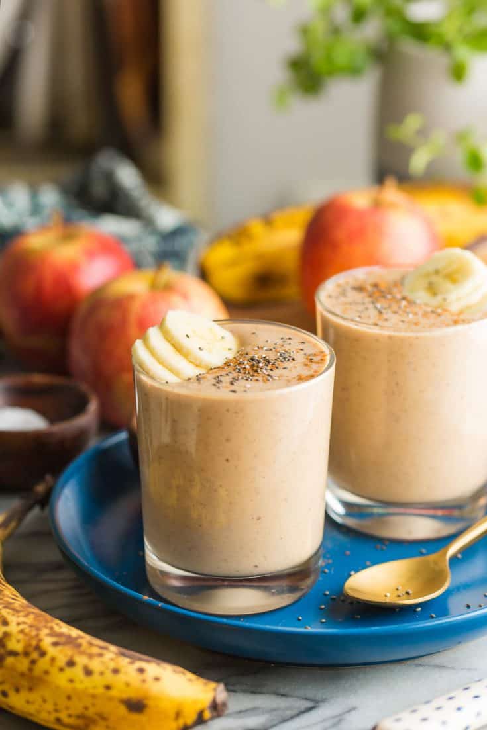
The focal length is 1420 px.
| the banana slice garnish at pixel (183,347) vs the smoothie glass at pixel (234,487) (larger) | the smoothie glass |
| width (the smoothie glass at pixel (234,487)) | 6.5 centimeters |
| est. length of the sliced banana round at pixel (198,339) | 2.9 centimeters |
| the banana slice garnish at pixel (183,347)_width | 2.5 centimeters |
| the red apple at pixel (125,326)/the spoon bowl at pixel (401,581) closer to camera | the spoon bowl |
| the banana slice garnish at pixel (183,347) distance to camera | 50.6 centimeters |
